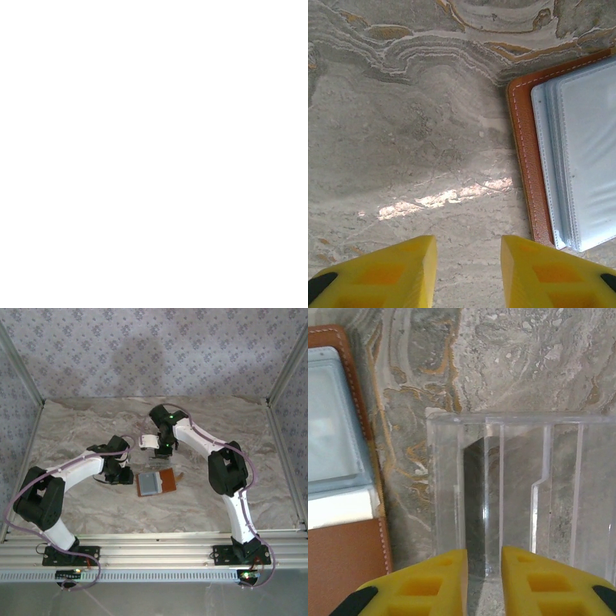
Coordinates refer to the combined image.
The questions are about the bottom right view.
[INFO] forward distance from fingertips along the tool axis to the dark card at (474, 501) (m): 0.057
